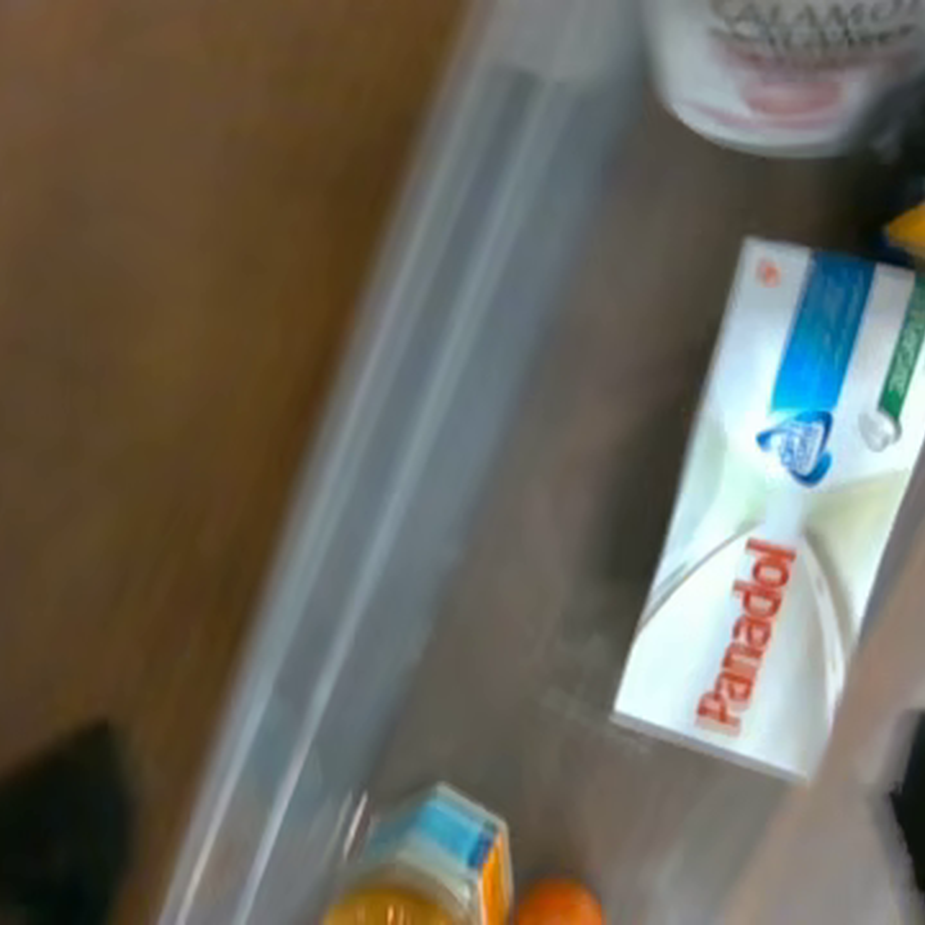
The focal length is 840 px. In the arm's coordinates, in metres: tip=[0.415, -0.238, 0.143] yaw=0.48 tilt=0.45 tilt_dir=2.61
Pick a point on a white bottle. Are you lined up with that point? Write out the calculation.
White bottle: pixel (779, 68)
Where the gripper would land: (646, 546)
Gap right in the image ≈ 0.030 m
Gap up in the image ≈ 0.105 m
Image right, in the arm's axes = (cos(yaw), sin(yaw)) = (cos(0.48), sin(0.48)) = (0.887, 0.462)
Image up, in the arm's axes = (-sin(yaw), cos(yaw)) = (-0.462, 0.887)
Move = gap right × image right + gap up × image up = 0.030 × (0.887, 0.462) + 0.105 × (-0.462, 0.887) = (-0.022, 0.107) m
New position = tip + move = (0.415, -0.238) + (-0.022, 0.107) = (0.393, -0.131) m
Distance to move = √((-0.022)² + 0.107²) = 0.109 m
Lined up (within 0.02 m)? 0.109 ≥ 0.02, so no
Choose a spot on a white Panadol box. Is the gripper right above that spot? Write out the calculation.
White Panadol box: pixel (841, 330)
Where the gripper would land: (646, 546)
Gap right in the image ≈ 0.046 m
Gap up in the image ≈ 0.057 m
Image right, in the arm's axes = (cos(yaw), sin(yaw)) = (cos(0.48), sin(0.48)) = (0.887, 0.462)
Image up, in the arm's axes = (-sin(yaw), cos(yaw)) = (-0.462, 0.887)
Move = gap right × image right + gap up × image up = 0.046 × (0.887, 0.462) + 0.057 × (-0.462, 0.887) = (0.014, 0.072) m
New position = tip + move = (0.415, -0.238) + (0.014, 0.072) = (0.429, -0.166) m
Distance to move = √(0.014² + 0.072²) = 0.073 m
Lined up (within 0.02 m)? 0.073 ≥ 0.02, so no
